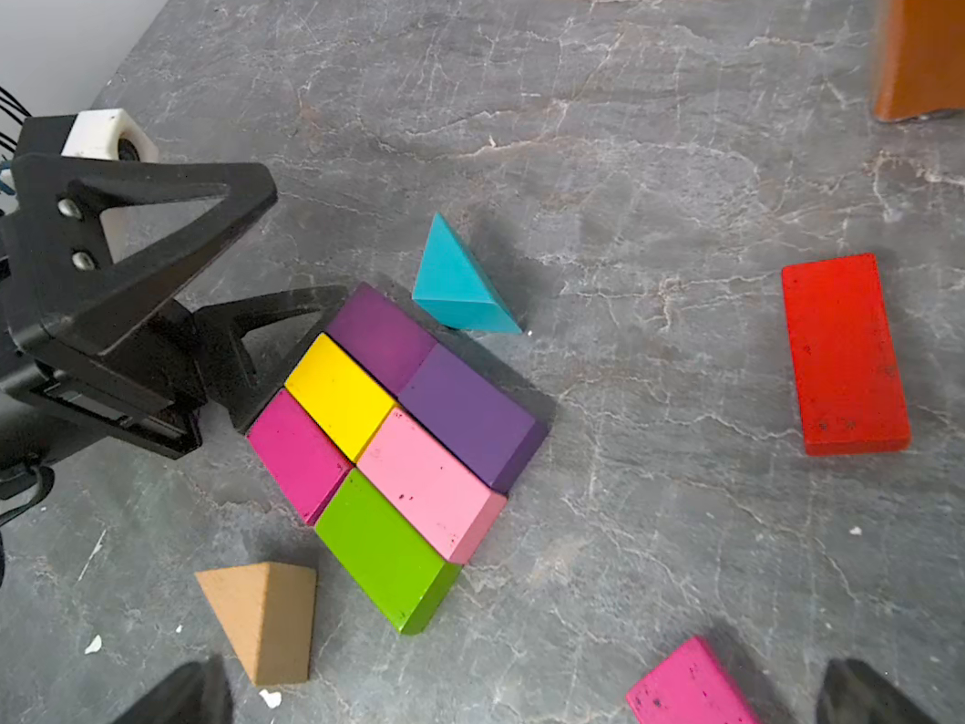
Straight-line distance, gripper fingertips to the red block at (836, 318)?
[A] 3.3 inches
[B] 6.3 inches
B
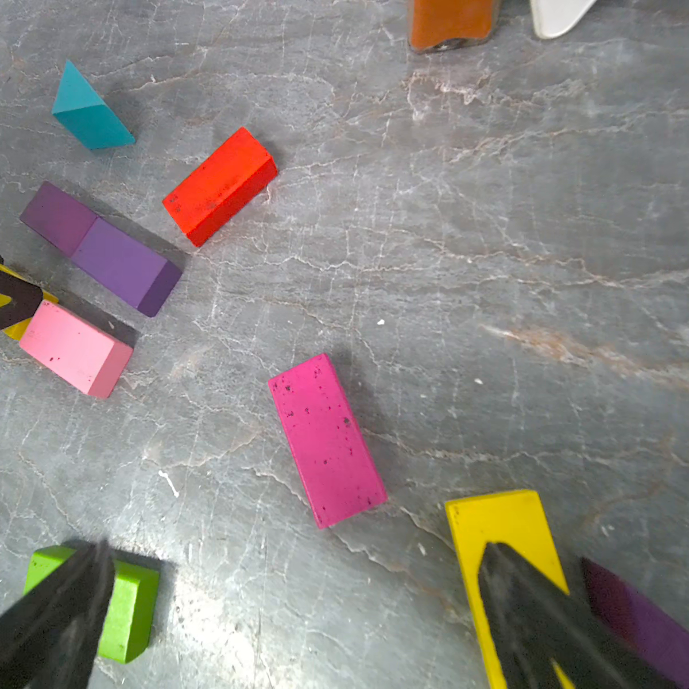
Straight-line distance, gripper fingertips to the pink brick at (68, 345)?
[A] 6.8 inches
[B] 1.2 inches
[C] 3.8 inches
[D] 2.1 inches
A
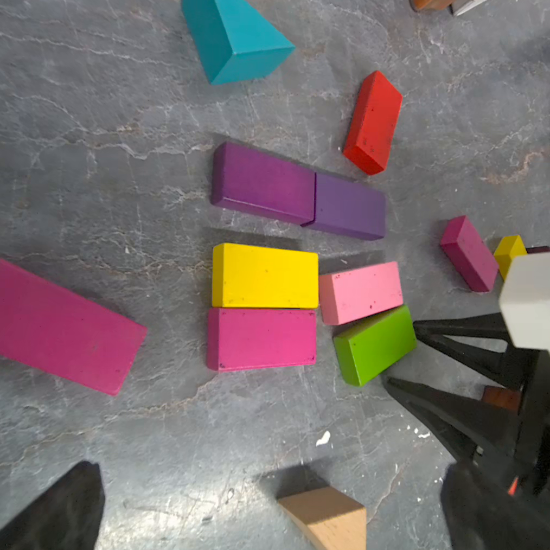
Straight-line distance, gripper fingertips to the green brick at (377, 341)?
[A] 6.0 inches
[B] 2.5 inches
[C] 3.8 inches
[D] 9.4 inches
A
